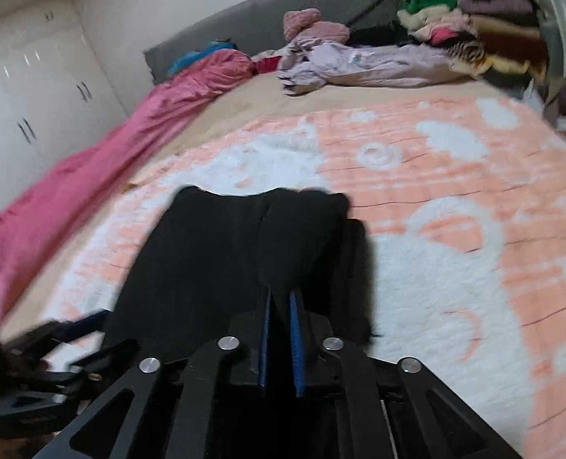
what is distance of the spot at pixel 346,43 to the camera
I'd estimate 120.4 cm.

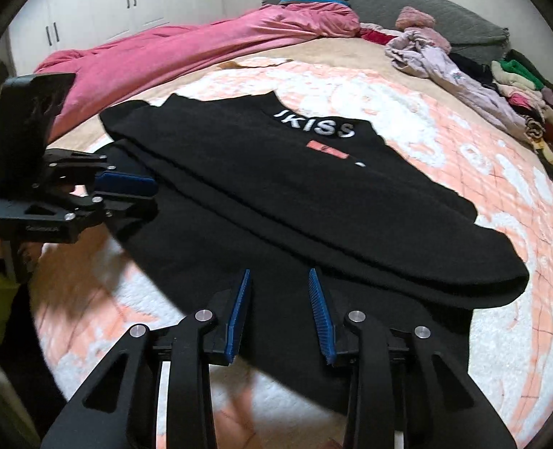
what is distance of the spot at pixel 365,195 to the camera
I'd estimate 13.6 cm.

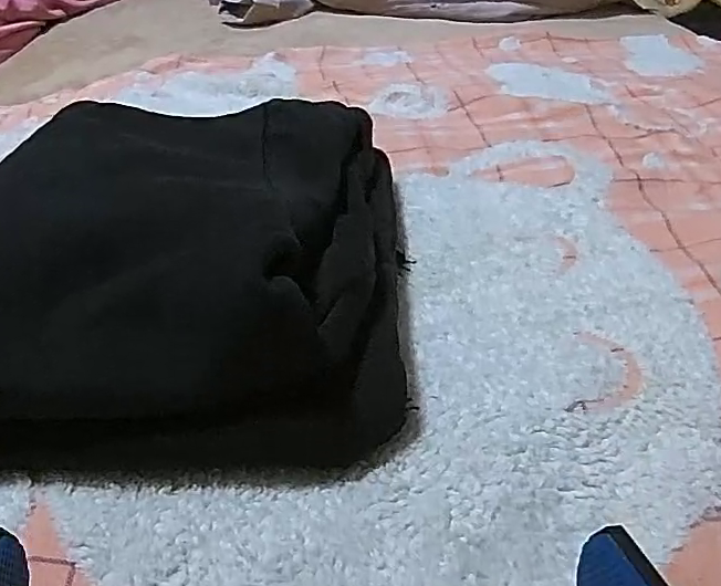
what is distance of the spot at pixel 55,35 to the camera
I'd estimate 117.3 cm.

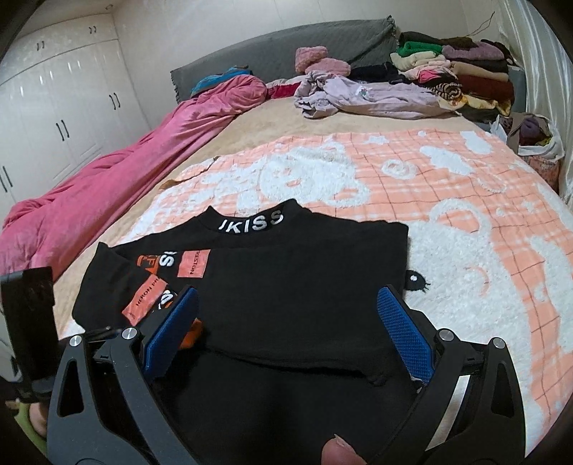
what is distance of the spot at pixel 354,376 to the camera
I'd estimate 13.6 cm.

